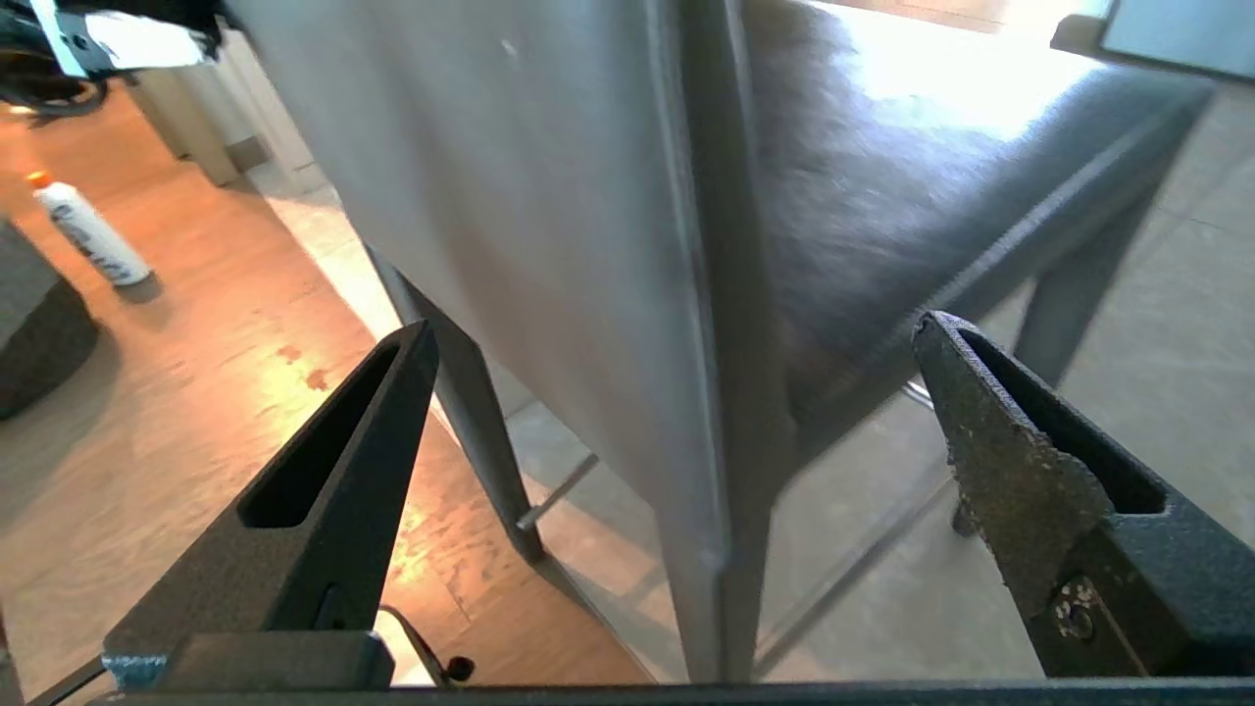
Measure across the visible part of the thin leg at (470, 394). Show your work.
Physical size ~ 5.3 cm
Edge pixels: (444, 407), (492, 384)
Size in the image = sqrt((492 - 444)**2 + (407 - 384)**2) = 53 px
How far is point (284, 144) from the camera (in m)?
1.498
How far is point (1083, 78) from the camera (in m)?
0.389
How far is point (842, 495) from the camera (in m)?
0.829
